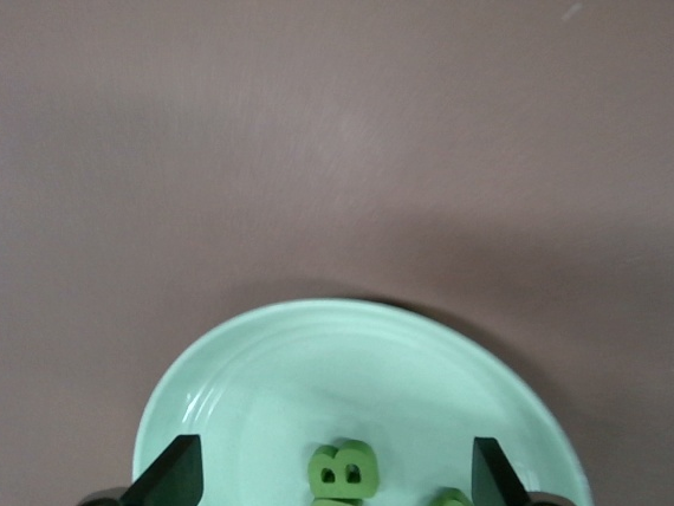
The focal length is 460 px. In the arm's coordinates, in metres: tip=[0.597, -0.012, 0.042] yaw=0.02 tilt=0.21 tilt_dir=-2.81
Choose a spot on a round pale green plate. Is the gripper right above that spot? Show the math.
Round pale green plate: pixel (295, 377)
Spot straight below the gripper: (361, 411)
Error right in the picture ≈ -0.031 m
Error up in the picture ≈ 0.016 m
Picture right, in the arm's axes = (cos(yaw), sin(yaw)) = (cos(0.02), sin(0.02)) = (1.000, 0.020)
Picture up, in the arm's axes = (-sin(yaw), cos(yaw)) = (-0.020, 1.000)
Move = error right × picture right + error up × picture up = -0.031 × (1.000, 0.020) + 0.016 × (-0.020, 1.000) = (-0.031, 0.015) m
Target = tip + move = (0.597, -0.012) + (-0.031, 0.015) = (0.566, 0.003) m
Distance to move = √((-0.031)² + 0.015²) = 0.034 m
Lined up (within 0.02 m)? 0.034 ≥ 0.02, so no
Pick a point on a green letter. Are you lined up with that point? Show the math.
Green letter: pixel (342, 473)
Spot straight below the gripper: (361, 411)
Error right in the picture ≈ -0.009 m
Error up in the picture ≈ -0.026 m
Picture right, in the arm's axes = (cos(yaw), sin(yaw)) = (cos(0.02), sin(0.02)) = (1.000, 0.020)
Picture up, in the arm's axes = (-sin(yaw), cos(yaw)) = (-0.020, 1.000)
Move = error right × picture right + error up × picture up = -0.009 × (1.000, 0.020) + (-0.026) × (-0.020, 1.000) = (-0.008, -0.026) m
Target = tip + move = (0.597, -0.012) + (-0.008, -0.026) = (0.589, -0.038) m
Distance to move = √((-0.008)² + (-0.026)²) = 0.027 m
Lined up (within 0.02 m)? 0.027 ≥ 0.02, so no
